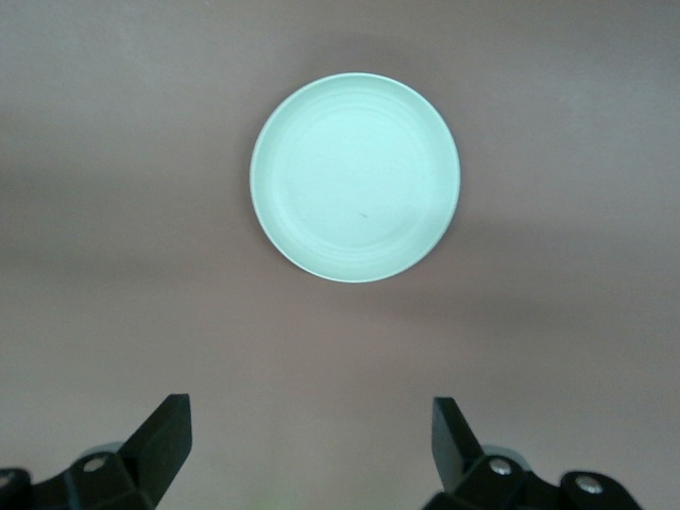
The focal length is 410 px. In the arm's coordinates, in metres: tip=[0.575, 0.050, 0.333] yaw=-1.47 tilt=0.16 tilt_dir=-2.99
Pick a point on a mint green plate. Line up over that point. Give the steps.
Mint green plate: pixel (355, 167)
Spot straight below the gripper: (327, 231)
Error right in the picture ≈ 0.033 m
Error up in the picture ≈ 0.073 m
Picture right, in the arm's axes = (cos(yaw), sin(yaw)) = (cos(-1.47), sin(-1.47)) = (0.101, -0.995)
Picture up, in the arm's axes = (-sin(yaw), cos(yaw)) = (0.995, 0.101)
Move = error right · picture right + error up · picture up = 0.033 · (0.101, -0.995) + 0.073 · (0.995, 0.101) = (0.076, -0.025) m
Target = tip + move = (0.575, 0.050) + (0.076, -0.025) = (0.651, 0.025) m
Length of the move = √(0.076² + (-0.025)²) = 0.080 m
Lined up to begin with (within 0.02 m)? 0.080 ≥ 0.02, so no
